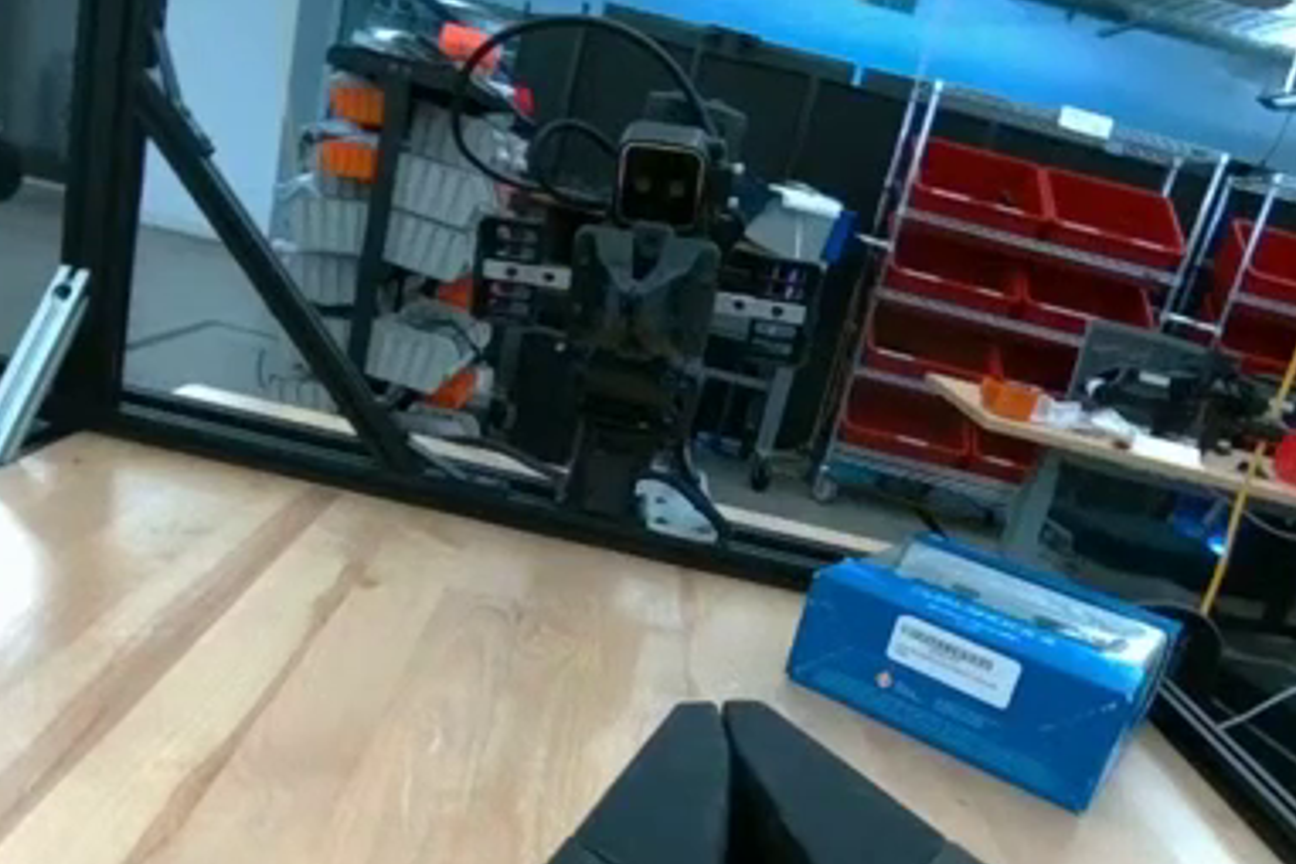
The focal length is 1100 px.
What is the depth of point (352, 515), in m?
0.690
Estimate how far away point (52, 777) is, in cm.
37.7
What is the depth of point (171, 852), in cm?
35.4
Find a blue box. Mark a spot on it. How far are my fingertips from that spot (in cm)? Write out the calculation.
Where the fingertips would meet: pixel (704, 743), depth ≈ 10.9 cm
Blue box: pixel (967, 648), depth ≈ 54.5 cm
Forward = object depth - fingertip depth = 54.5 - 10.9 = 43.6 cm
Right of the fingertips ≈ 17.4 cm
Down from the fingertips ≈ 2.7 cm
Distance = √(forward² + right² + down²) = √(43.6² + 17.4² + 2.7²) = 47.0 cm
